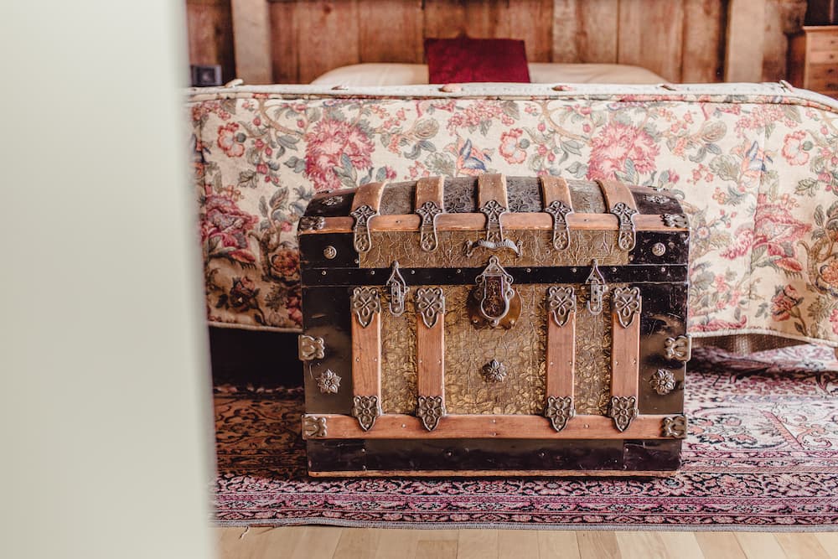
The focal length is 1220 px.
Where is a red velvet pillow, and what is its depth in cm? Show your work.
Location: (475, 60)
Edges: (425, 57), (525, 61)
Size in the image = √((525 - 425)² + (61 - 57)²) = 100 px
Physical size ≈ 38.4 cm
Distance = focal length × physical size / size in the image = 1220 × 38.4 / 100 = 468.5 cm
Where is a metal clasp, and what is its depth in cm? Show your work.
Location: (494, 297)
Edges: (491, 256), (496, 326)
Size in the image = √((496 - 491)² + (326 - 256)²) = 70 px
Physical size ≈ 14.1 cm
Distance = focal length × physical size / size in the image = 1220 × 14.1 / 70 = 245.7 cm
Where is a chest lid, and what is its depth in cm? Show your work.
Location: (494, 220)
Edges: (300, 224), (685, 220)
Size in the image = √((685 - 300)² + (224 - 220)²) = 385 px
Physical size ≈ 78.3 cm
Distance = focal length × physical size / size in the image = 1220 × 78.3 / 385 = 248.1 cm
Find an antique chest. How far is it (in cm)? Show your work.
Location: (494, 328)
Edges: (302, 335), (685, 325)
Size in the image = √((685 - 302)² + (335 - 325)²) = 383 px
Physical size ≈ 78.3 cm
Distance = focal length × physical size / size in the image = 1220 × 78.3 / 383 = 249.4 cm
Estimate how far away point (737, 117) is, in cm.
295.1
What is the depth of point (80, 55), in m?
1.23
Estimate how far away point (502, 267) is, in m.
2.47
